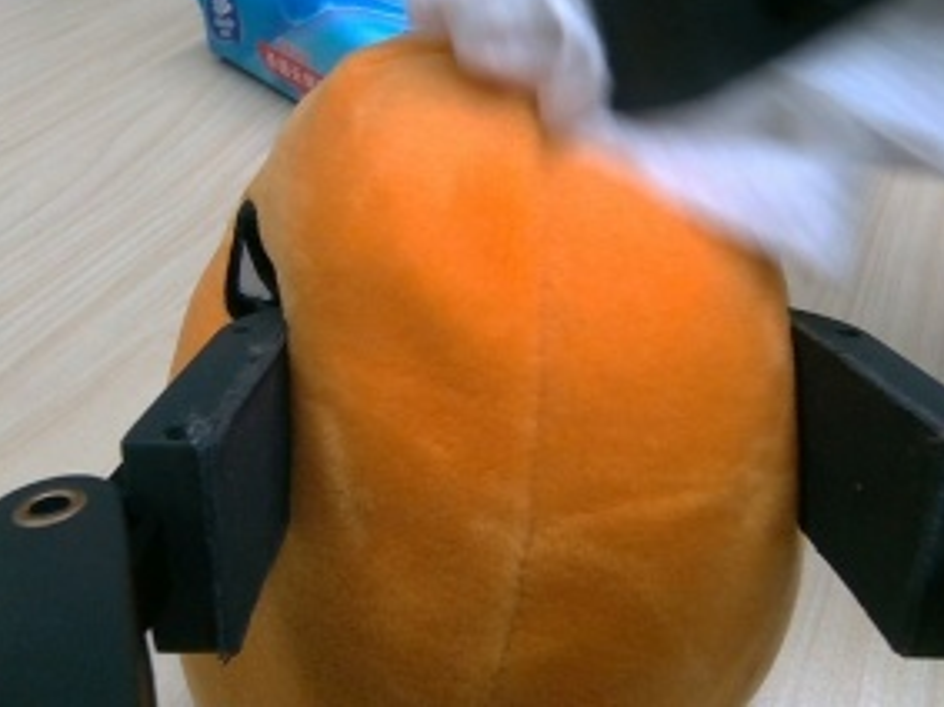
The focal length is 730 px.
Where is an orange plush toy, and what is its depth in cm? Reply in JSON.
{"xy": [515, 408], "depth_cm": 7.4}
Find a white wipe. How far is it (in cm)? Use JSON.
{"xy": [695, 108], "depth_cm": 8.9}
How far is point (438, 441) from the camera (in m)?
0.075
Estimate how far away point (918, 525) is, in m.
0.069
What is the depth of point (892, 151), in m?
0.092
